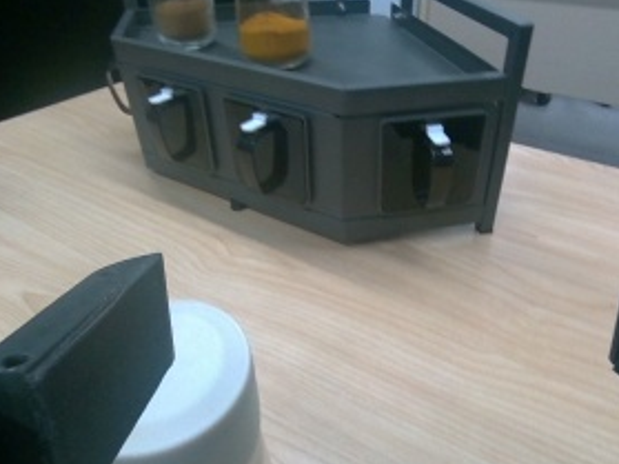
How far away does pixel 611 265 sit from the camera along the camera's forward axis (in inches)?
16.46

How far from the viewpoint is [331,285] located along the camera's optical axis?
41.8cm

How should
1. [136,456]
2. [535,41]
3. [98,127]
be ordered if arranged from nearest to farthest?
[136,456] → [98,127] → [535,41]

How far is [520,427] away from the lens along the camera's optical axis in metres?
0.298

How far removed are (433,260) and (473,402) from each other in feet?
0.498

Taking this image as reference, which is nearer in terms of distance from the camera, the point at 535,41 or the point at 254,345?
the point at 254,345

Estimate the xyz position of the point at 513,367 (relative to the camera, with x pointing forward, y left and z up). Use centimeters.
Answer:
(33.6, -14.8, -9.8)

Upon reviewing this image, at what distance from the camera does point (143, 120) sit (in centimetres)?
55.2

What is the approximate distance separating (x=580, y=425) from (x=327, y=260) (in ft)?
0.783

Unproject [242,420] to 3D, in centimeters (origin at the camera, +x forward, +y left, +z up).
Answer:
(15.7, 2.1, -6.1)

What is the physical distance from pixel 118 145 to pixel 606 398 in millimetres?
618

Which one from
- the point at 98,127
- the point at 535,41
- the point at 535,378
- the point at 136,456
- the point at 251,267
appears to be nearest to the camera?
the point at 136,456

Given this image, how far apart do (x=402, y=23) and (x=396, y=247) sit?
30.9 centimetres

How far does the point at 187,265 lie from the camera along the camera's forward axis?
44.6 cm

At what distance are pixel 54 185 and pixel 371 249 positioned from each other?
1.235 ft

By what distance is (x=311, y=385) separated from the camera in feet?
1.097

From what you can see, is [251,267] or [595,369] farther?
[251,267]

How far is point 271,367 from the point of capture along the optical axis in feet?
1.146

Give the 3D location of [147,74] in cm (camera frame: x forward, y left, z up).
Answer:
(50.1, 16.2, 15.8)

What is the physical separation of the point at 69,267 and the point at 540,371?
0.402 metres

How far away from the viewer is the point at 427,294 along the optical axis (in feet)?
1.320

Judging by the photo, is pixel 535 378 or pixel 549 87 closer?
pixel 535 378

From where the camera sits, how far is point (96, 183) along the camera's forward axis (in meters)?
0.576
